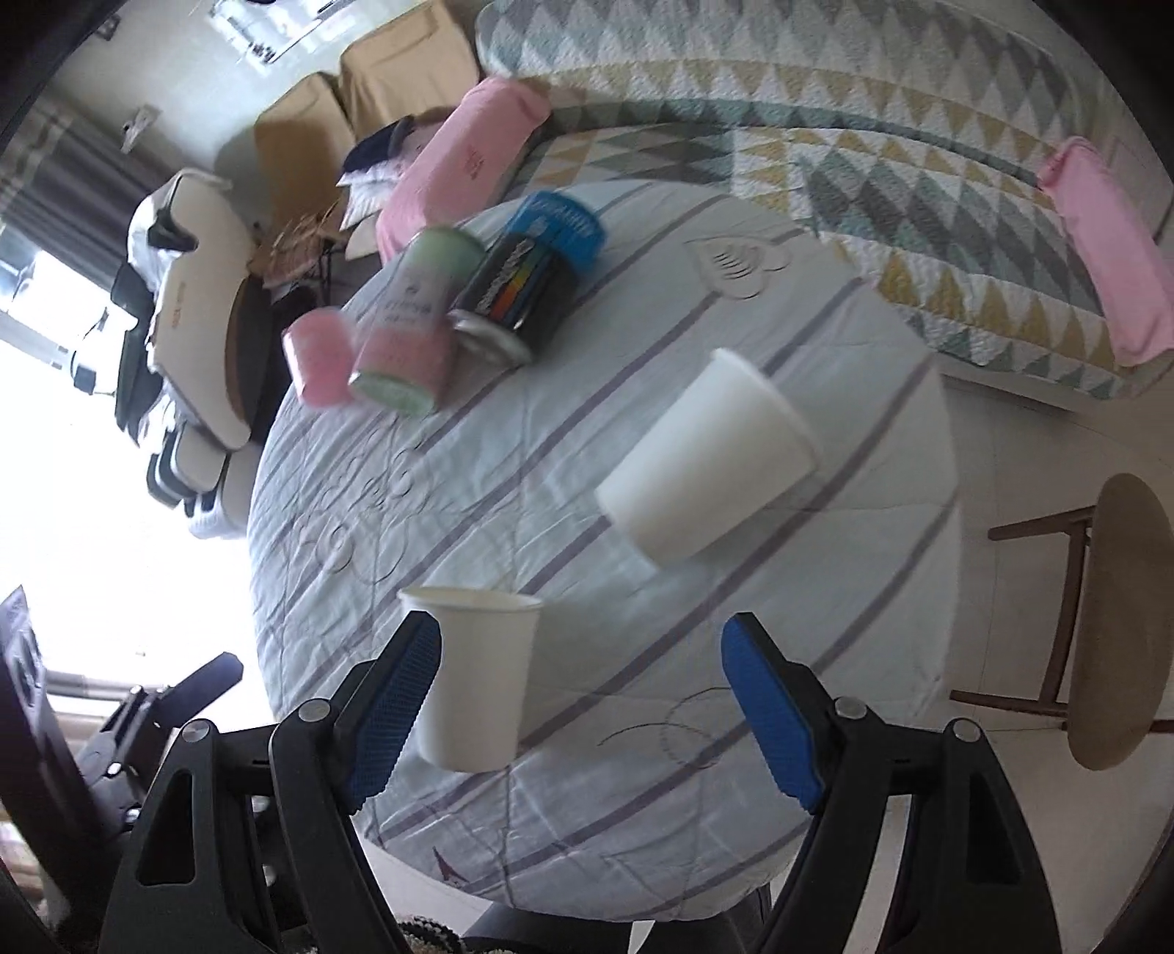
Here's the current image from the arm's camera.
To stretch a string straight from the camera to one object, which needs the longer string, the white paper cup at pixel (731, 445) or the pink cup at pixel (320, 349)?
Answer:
The pink cup.
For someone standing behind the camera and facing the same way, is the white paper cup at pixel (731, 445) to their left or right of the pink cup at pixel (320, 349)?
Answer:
Right.
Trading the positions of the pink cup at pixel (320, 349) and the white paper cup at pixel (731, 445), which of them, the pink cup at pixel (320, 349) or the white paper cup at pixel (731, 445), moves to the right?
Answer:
The pink cup.
